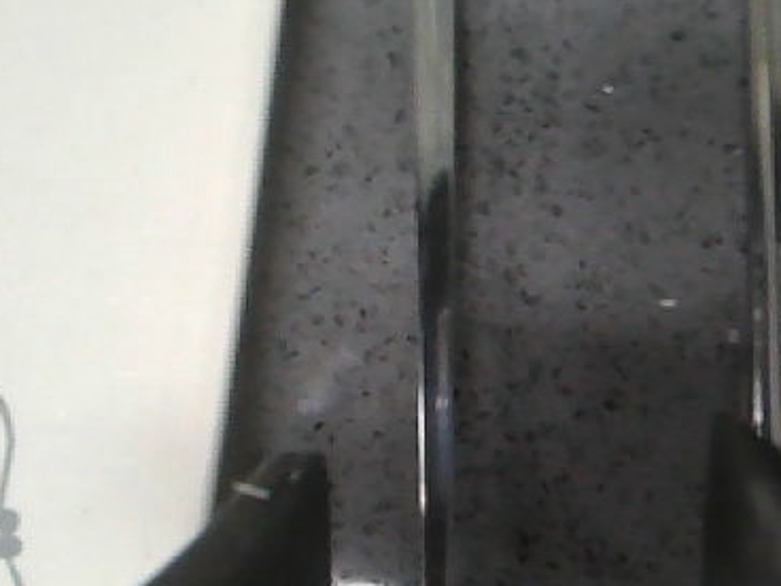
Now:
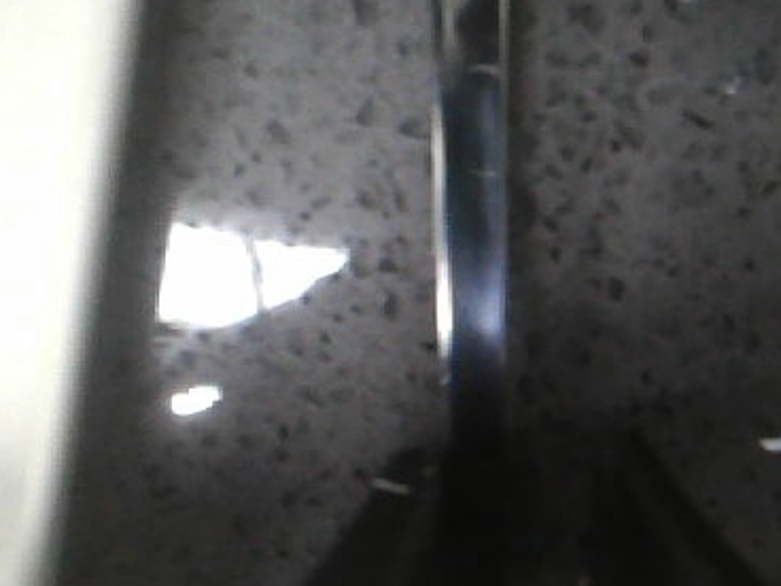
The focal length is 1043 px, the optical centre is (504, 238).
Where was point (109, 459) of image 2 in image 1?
[256, 332]
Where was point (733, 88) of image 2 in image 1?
[612, 86]
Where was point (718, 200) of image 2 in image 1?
[611, 151]
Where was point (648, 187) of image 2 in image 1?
[569, 146]
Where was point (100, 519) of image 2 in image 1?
[251, 371]
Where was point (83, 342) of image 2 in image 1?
[242, 258]
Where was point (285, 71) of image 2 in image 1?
[355, 94]
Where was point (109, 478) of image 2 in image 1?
[256, 345]
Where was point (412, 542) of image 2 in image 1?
on the gripper
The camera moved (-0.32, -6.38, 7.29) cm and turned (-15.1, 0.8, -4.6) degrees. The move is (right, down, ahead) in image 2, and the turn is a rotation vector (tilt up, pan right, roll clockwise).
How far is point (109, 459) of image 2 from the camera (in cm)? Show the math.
Match in image 1: (256, 332)
Lens distortion: small
Without the rotation = (256, 332) rotated by (15.1, -0.8, 4.6) degrees = (241, 34)
Parallax in y = 34 − 459 = -425 px
Pixels from centre = 34 − 238 = -204 px
Depth = (focal length × move down − pixels from centre × move ahead) ÷ parallax = (1043 × (-6.38) − (-204) × 7.29) ÷ (-425) = (-6654.34 − (-1487.16)) ÷ (-425) = -5167.18 ÷ (-425) = 12.2 cm
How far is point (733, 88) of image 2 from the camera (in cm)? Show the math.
Match in image 1: (612, 86)
Lens distortion: small
Without the rotation = (612, 86) rotated by (15.1, -0.8, 4.6) degrees = (629, -203)
Parallax in y = -203 − 88 = -291 px
Pixels from centre = -203 − 238 = -441 px
Depth = (focal length × move down − pixels from centre × move ahead) ÷ parallax = (1043 × (-6.38) − (-441) × 7.29) ÷ (-291) = (-6654.34 − (-3214.89)) ÷ (-291) = -3439.45 ÷ (-291) = 11.8 cm
